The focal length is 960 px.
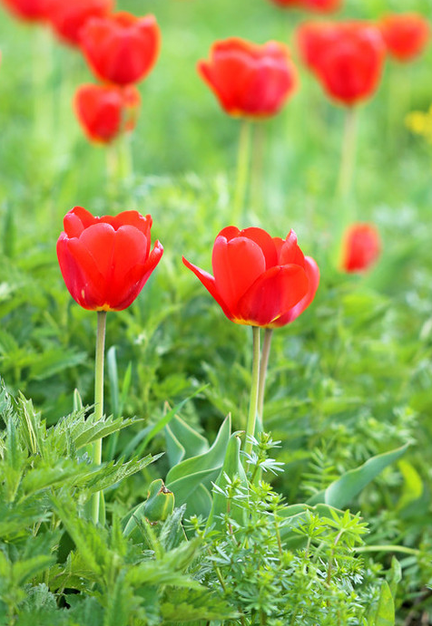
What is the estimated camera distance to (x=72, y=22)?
126 inches

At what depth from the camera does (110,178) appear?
281 cm

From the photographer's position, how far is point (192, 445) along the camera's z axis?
1859 millimetres

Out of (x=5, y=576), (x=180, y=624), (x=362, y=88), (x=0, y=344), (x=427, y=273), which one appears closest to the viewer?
(x=5, y=576)

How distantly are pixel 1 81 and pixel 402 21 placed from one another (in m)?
2.19

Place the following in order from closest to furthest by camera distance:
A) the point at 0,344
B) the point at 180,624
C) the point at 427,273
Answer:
the point at 180,624, the point at 0,344, the point at 427,273

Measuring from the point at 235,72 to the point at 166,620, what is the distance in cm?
147

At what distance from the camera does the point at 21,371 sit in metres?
2.09

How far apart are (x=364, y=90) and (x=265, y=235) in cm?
160

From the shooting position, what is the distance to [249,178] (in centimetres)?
406

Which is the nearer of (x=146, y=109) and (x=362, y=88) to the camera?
(x=362, y=88)

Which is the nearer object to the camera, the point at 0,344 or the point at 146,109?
the point at 0,344

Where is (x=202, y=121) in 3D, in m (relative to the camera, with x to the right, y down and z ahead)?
(-0.07, -1.03, 5.15)

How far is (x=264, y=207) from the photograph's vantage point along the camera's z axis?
11.6 feet

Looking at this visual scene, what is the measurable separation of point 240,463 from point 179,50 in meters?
4.60

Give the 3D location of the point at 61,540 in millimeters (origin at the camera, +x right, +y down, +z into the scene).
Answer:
(-264, 388, 1654)

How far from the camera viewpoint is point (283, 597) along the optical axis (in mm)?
1453

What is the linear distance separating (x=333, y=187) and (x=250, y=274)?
3.18 metres

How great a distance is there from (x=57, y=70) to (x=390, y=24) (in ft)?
4.96

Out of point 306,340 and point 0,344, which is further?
point 306,340

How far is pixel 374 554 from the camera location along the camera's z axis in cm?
213

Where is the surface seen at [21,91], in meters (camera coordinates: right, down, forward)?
(-1.04, -1.18, 5.13)

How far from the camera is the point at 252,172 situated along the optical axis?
433 cm
